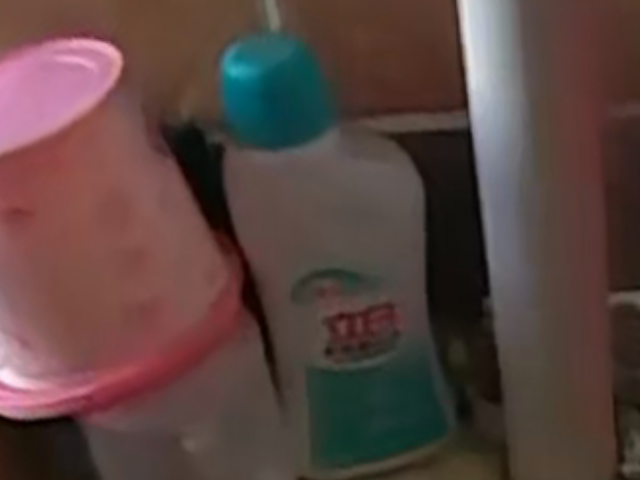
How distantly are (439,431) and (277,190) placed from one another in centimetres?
17.7

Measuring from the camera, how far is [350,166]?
2.352 feet

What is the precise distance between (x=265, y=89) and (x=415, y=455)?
22.7 cm

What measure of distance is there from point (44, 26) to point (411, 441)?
0.951 ft

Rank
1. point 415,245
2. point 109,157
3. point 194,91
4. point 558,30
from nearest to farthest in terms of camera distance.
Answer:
point 109,157 → point 415,245 → point 194,91 → point 558,30

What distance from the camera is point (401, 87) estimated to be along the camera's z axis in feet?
2.515

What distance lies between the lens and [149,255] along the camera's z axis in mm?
685

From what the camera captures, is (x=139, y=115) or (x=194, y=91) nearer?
(x=139, y=115)

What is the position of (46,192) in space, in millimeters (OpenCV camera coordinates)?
(-116, -20, 649)

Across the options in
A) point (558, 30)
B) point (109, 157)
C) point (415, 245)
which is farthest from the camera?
point (558, 30)

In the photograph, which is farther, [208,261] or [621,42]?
[621,42]

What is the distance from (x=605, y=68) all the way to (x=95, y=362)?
1.593 feet

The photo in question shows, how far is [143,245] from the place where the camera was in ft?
2.245

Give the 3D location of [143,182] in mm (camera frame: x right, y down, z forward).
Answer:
(-79, -26, 685)

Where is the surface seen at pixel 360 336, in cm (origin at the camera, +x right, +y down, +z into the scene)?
(2.1, 4.9, 75.3)

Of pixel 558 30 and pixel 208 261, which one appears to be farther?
pixel 558 30

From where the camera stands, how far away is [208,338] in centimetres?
71.9

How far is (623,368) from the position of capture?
31.54 inches

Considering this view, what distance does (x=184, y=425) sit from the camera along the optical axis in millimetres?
714

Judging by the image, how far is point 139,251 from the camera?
680mm

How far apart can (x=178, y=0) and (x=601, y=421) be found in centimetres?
31.6

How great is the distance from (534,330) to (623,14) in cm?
29.7

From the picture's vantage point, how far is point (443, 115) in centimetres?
75.3
